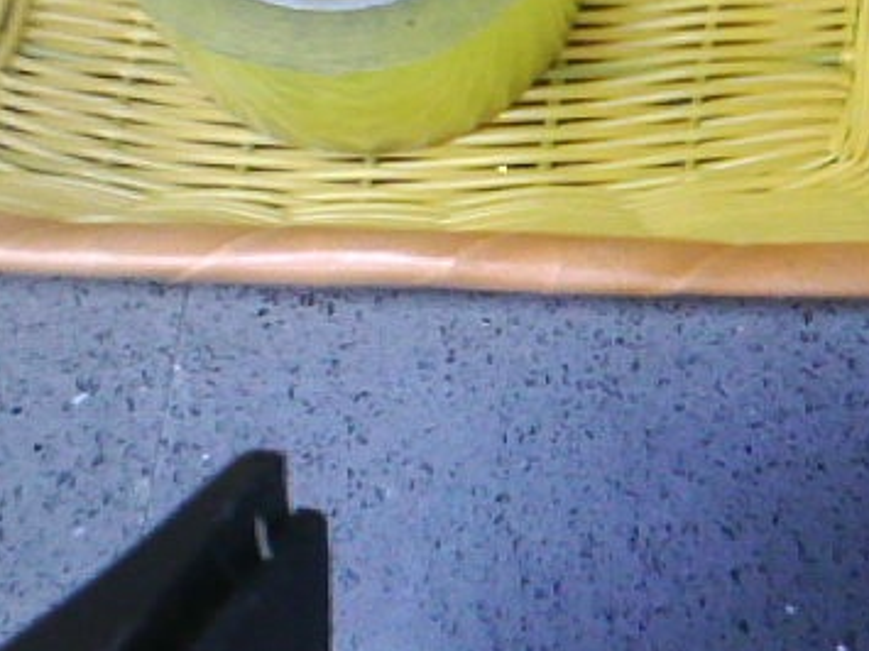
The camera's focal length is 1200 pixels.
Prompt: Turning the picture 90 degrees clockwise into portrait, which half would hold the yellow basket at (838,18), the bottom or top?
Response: bottom

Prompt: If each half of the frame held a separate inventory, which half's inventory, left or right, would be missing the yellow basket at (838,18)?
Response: left

